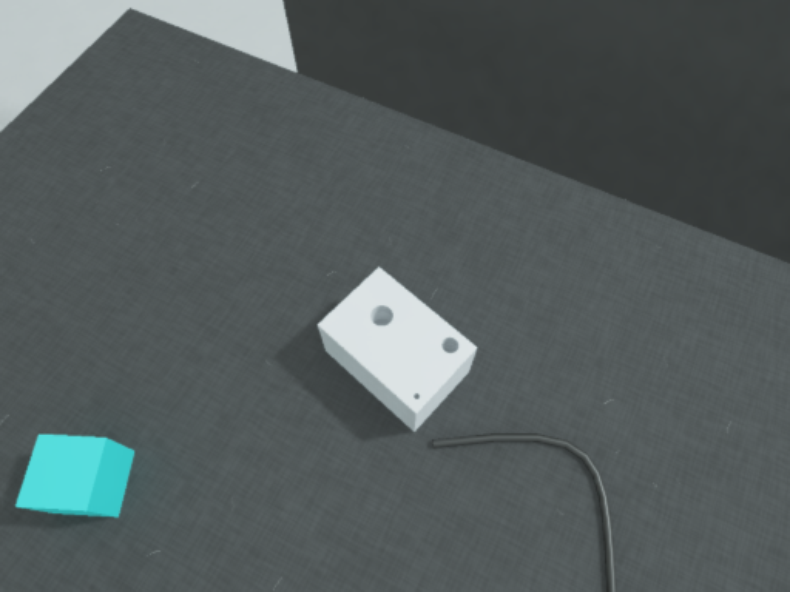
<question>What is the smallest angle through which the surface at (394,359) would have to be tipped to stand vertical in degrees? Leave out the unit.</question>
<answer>90</answer>
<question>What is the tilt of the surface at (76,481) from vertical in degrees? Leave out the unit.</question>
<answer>90</answer>
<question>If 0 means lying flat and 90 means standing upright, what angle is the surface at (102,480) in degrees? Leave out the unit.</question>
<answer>89</answer>
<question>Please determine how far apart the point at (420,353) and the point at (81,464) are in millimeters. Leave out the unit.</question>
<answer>237</answer>
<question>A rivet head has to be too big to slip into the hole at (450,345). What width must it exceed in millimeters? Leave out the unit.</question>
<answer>12</answer>
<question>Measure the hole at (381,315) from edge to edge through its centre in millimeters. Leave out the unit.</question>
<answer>17</answer>
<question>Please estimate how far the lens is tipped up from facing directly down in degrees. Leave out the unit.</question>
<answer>26</answer>
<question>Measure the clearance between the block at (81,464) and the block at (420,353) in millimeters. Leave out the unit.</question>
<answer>160</answer>
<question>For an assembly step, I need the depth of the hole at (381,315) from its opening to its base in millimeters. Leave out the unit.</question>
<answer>24</answer>
